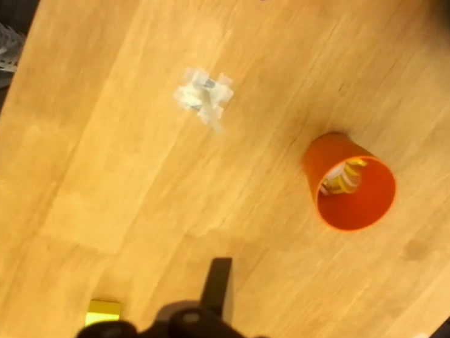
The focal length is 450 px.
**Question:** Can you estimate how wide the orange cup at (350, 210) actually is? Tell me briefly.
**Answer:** My estimate is 9.9 cm.

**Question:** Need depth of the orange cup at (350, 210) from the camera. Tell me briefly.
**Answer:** That's 43.8 cm.

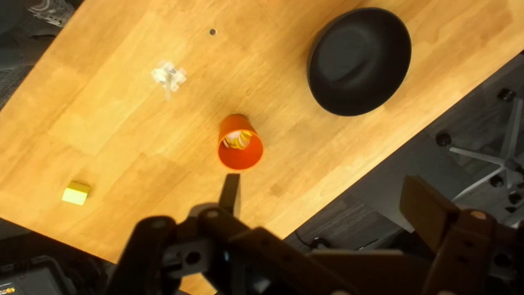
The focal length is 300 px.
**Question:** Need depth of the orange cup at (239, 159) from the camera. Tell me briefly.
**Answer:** That's 52.2 cm.

